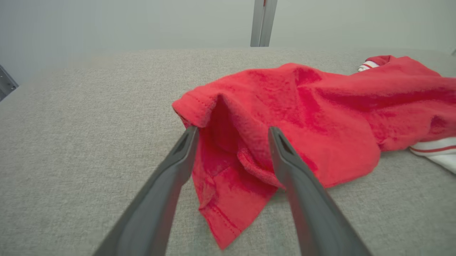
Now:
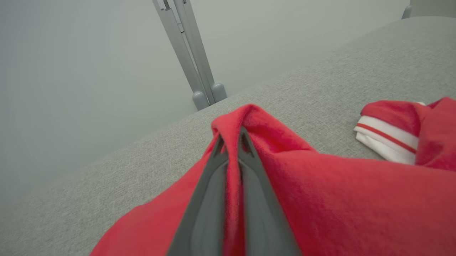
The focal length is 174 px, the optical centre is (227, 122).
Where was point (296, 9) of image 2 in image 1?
[354, 14]
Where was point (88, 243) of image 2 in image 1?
[211, 65]
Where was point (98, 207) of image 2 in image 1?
[212, 58]
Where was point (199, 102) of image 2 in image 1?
hidden
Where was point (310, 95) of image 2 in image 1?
[342, 54]
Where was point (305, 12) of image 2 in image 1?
[359, 19]
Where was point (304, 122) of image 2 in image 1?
[333, 60]
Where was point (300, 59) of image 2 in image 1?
[340, 57]
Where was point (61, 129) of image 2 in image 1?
[150, 35]
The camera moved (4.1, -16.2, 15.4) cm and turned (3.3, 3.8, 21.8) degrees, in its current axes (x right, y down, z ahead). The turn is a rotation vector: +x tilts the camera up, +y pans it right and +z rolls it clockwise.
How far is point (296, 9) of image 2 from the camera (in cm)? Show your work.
Match in image 1: (354, 14)
Lens distortion: too large to triangulate
Estimated depth ≈ 52.1 cm
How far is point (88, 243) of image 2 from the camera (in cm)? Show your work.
Match in image 1: (211, 65)
Lens distortion: too large to triangulate
Estimated depth ≈ 14.0 cm
